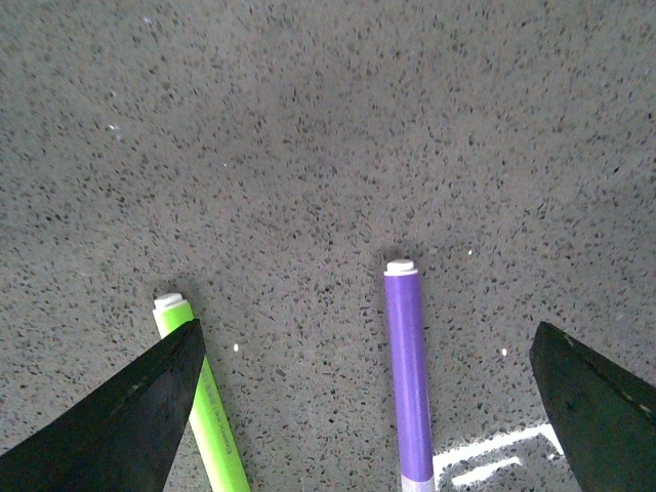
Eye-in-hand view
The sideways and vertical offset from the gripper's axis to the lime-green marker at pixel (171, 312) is 2.9 inches to the left and 1.5 inches down.
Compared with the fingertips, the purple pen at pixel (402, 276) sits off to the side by 0.9 inches to the right.
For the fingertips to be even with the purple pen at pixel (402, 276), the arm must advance 2.7 inches.
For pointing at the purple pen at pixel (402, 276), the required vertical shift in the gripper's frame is down.
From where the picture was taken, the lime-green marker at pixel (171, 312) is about 6.7 inches away.
